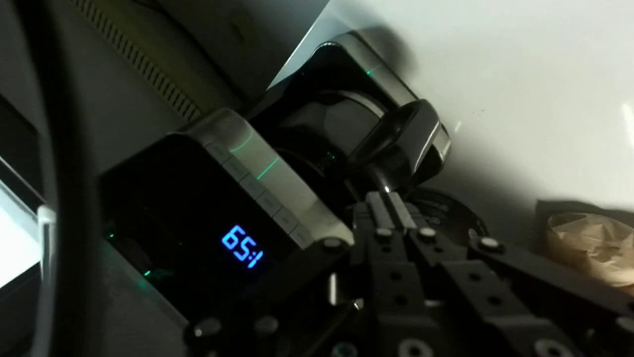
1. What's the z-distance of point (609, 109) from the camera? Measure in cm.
Approximately 35.2 cm
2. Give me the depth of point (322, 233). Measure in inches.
Approximately 10.8 in
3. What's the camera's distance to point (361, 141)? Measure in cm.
Approximately 38.2 cm
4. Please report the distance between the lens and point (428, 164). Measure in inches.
Approximately 16.3 in
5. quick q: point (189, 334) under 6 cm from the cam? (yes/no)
No
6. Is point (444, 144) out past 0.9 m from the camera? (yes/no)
No
